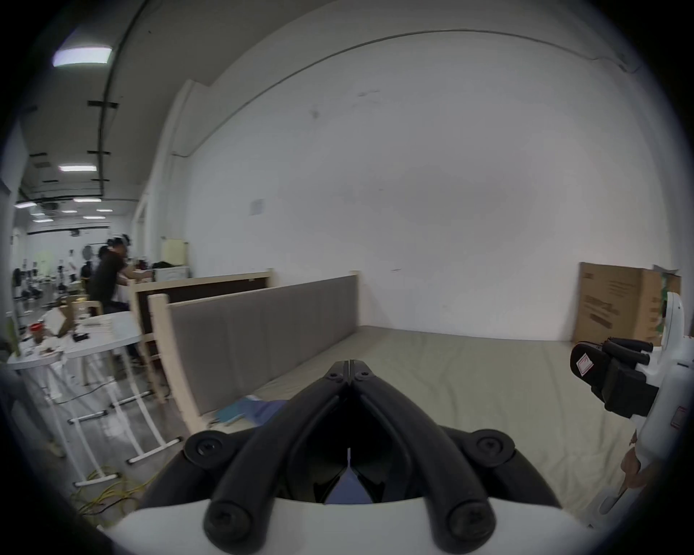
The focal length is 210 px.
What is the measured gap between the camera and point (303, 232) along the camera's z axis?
1.614 metres

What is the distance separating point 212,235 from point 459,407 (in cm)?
302.4

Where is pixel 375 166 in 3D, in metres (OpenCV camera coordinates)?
(0.196, -0.779, 1.287)

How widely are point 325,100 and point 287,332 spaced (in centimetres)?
194.4

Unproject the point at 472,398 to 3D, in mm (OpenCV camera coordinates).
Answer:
(427, 409, 535)

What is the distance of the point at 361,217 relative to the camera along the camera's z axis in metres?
1.375

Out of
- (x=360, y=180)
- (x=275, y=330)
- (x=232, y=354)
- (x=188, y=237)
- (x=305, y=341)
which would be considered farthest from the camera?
(x=188, y=237)

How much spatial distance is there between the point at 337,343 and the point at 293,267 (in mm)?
849

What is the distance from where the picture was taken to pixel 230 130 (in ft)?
6.963

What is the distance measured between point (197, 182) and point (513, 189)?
13.266ft

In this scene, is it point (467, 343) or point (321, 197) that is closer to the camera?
point (467, 343)

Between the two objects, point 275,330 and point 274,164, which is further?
point 274,164

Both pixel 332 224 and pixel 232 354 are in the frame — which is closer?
pixel 232 354

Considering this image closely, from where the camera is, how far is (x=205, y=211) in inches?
96.09

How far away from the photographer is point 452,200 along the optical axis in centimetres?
109.0

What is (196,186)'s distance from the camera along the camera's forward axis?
261.0 cm

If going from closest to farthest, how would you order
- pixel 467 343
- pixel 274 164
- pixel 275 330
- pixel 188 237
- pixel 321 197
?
1. pixel 275 330
2. pixel 467 343
3. pixel 321 197
4. pixel 274 164
5. pixel 188 237

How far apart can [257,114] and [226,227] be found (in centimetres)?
147.7

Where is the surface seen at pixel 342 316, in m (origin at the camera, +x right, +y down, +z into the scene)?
(-0.027, 0.221, 1.182)

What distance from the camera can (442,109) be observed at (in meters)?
1.008

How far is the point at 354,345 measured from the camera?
1.058 m

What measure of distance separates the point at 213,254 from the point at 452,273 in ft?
8.997

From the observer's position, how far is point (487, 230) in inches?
39.85
